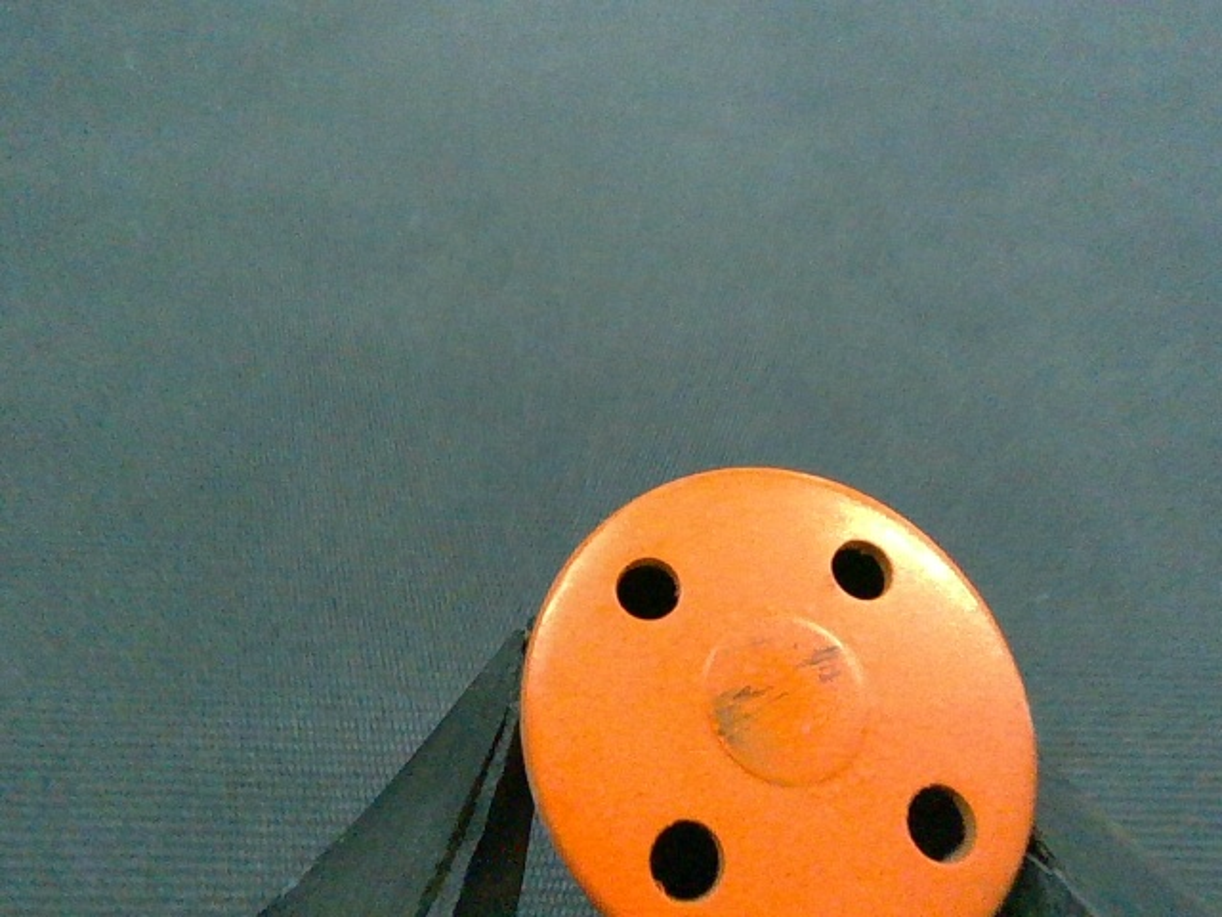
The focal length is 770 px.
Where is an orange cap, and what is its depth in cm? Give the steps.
Pixel: (778, 717)
Edge pixels: (524, 692), (1024, 692)
Size in pixels = 1024 - 524 = 500 px
True size: about 4.7 cm
Depth = focal length * true size / size in pixels = 770 * 4.7 / 500 = 7.2 cm
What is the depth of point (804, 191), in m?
0.328
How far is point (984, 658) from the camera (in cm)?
7.3
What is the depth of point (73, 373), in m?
0.238
